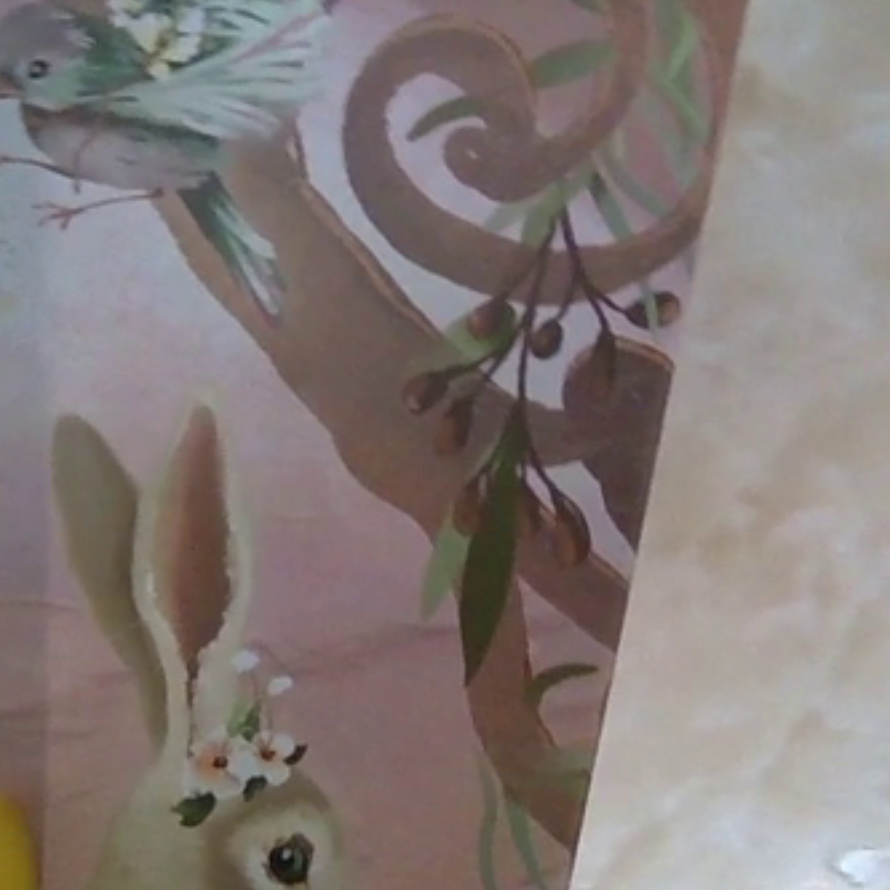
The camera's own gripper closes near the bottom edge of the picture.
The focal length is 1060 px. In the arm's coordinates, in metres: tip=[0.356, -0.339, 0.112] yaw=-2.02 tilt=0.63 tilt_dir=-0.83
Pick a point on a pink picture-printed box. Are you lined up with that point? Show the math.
Pink picture-printed box: pixel (209, 201)
Where the gripper would land if it went straight down: (528, 837)
Offset right in the picture ≈ -0.033 m
Offset up in the picture ≈ 0.060 m
Picture right, in the arm's axes = (cos(yaw), sin(yaw)) = (cos(-2.02), sin(-2.02)) = (-0.434, -0.901)
Picture up, in the arm's axes = (-sin(yaw), cos(yaw)) = (0.901, -0.434)
Move = offset right * picture right + offset up * picture up = -0.033 * (-0.434, -0.901) + 0.060 * (0.901, -0.434) = (0.068, 0.004) m
New position = tip + move = (0.356, -0.339) + (0.068, 0.004) = (0.424, -0.335) m
Length of the move = sqrt(0.068^2 + 0.004^2) = 0.068 m
Lined up (within 0.02 m)? 0.068 >= 0.02, so no
